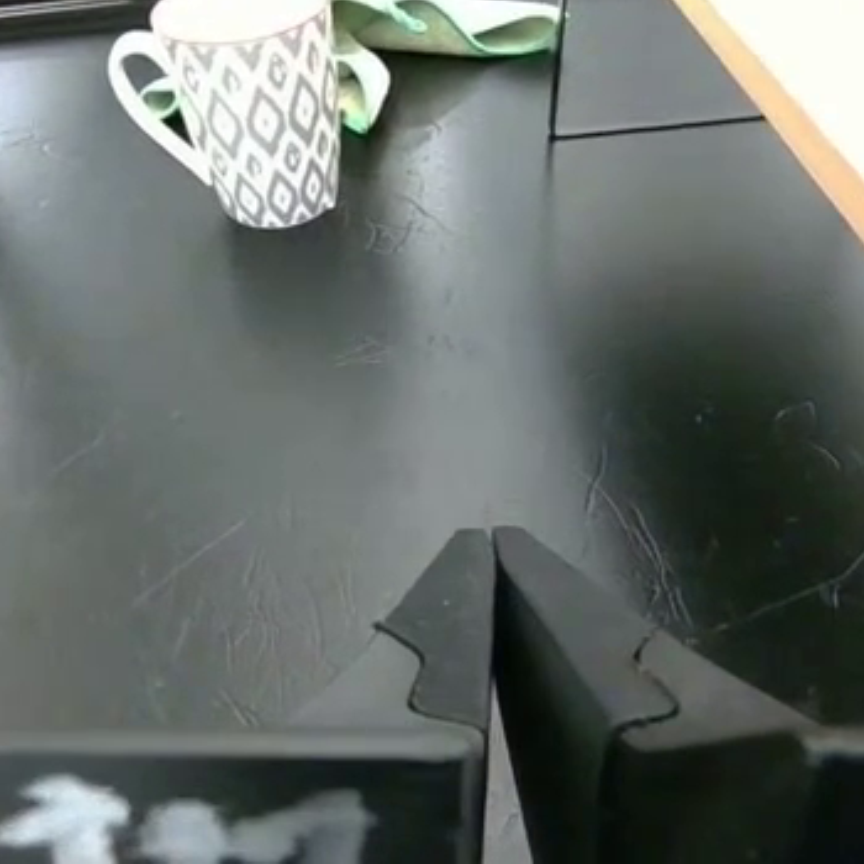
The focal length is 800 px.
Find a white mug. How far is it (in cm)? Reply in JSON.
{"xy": [238, 38], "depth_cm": 35.0}
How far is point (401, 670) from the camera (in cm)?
6.6
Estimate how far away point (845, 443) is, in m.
0.304
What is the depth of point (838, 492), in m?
0.289
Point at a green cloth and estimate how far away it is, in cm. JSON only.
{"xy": [408, 16], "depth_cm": 52.4}
